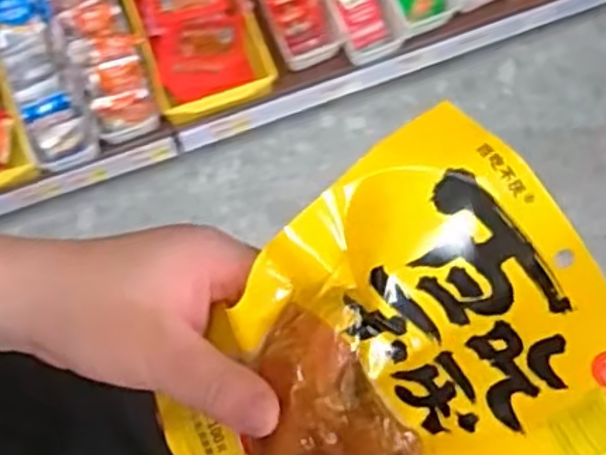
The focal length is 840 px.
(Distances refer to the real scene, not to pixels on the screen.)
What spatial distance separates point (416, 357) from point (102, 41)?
3.424ft

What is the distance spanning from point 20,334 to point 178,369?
7.0 cm

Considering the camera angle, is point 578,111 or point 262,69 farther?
point 578,111

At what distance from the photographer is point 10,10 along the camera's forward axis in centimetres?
123.1

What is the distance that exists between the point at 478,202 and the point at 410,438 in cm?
9.8

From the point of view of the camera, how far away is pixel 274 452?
34.6 cm

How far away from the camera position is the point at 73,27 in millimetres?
1271

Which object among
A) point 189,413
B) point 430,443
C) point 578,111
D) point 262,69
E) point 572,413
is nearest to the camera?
point 572,413

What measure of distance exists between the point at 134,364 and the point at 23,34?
101.3 centimetres

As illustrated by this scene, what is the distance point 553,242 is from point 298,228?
0.344 feet

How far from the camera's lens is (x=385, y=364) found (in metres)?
0.34

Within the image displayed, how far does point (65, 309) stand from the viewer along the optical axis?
35.3 centimetres

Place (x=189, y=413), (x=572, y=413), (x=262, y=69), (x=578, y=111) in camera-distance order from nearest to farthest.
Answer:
1. (x=572, y=413)
2. (x=189, y=413)
3. (x=262, y=69)
4. (x=578, y=111)

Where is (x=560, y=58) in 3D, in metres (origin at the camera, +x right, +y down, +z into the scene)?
(0.481, -0.315, 1.555)

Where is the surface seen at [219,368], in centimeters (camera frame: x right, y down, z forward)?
(-3.5, 5.9, 34.8)

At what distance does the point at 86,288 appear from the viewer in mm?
355

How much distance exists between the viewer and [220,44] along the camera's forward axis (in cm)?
126.6

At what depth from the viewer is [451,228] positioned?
337mm

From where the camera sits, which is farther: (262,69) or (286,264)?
(262,69)

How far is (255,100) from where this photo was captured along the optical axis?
130.5cm

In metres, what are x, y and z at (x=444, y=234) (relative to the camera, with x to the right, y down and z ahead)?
(0.057, 0.003, 0.337)

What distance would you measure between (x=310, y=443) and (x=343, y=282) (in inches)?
2.66
